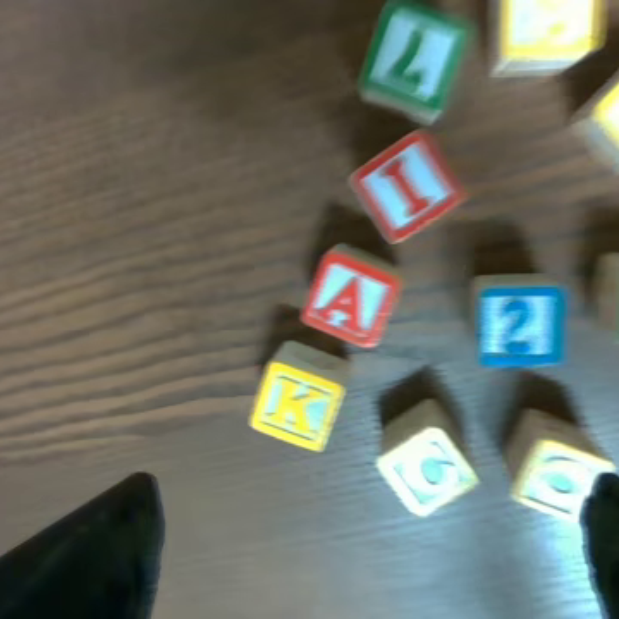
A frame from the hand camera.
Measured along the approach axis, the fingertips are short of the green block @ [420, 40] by 5.4 in.
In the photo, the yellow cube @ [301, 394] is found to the left of the gripper.
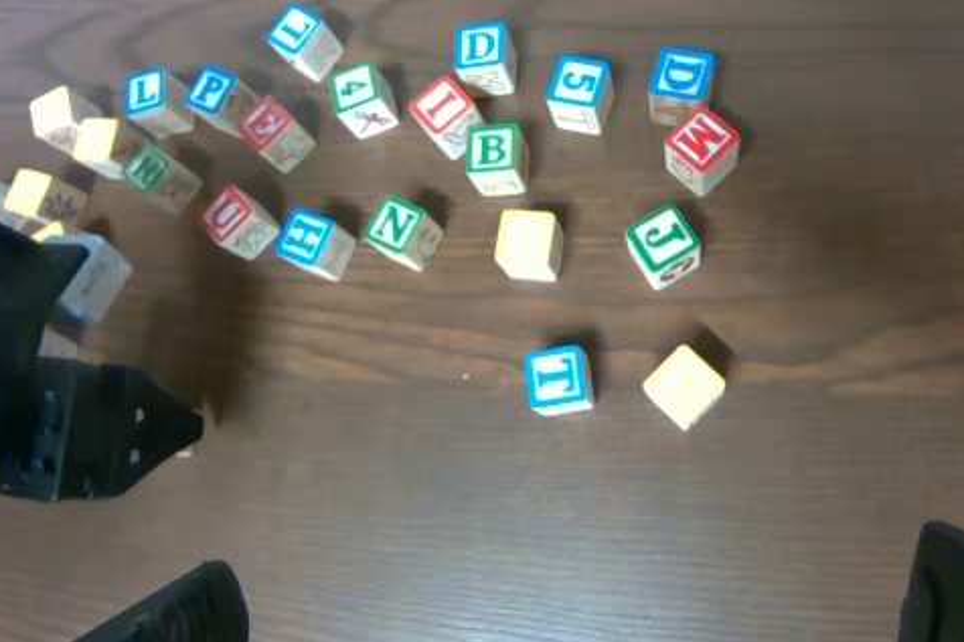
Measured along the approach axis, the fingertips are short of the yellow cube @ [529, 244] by 11.0 in.
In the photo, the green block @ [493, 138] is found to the left of the gripper.
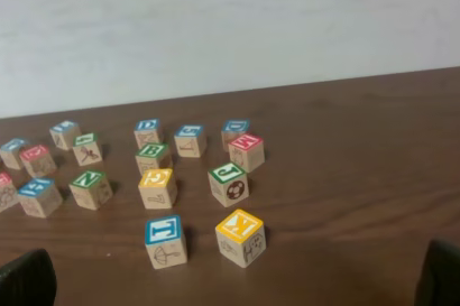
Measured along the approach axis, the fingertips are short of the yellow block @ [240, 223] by 7.0 in.
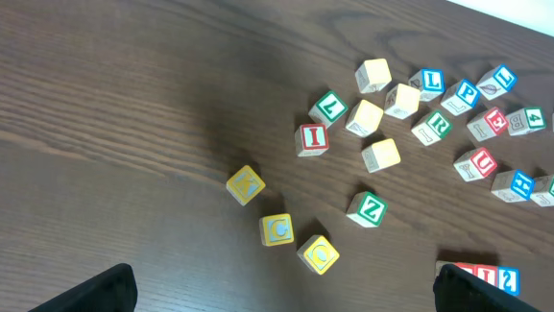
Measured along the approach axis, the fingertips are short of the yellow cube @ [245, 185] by 8.5 in.
